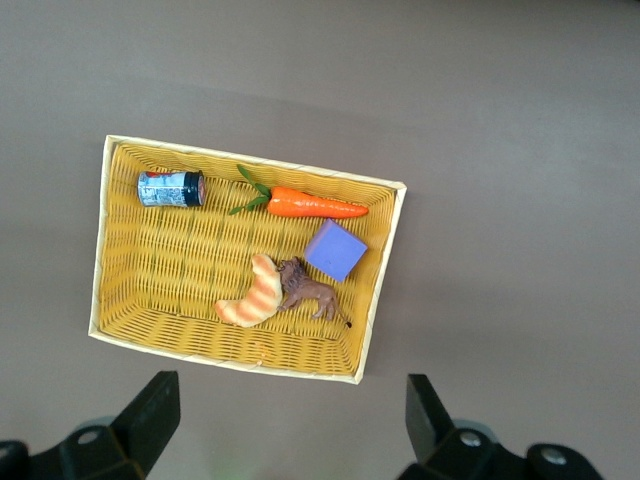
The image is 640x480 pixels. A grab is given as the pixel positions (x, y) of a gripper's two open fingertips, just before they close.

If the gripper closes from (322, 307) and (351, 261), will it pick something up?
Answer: No

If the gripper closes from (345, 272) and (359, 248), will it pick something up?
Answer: No

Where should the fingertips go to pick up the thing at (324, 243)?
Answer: [[310, 232], [358, 265]]

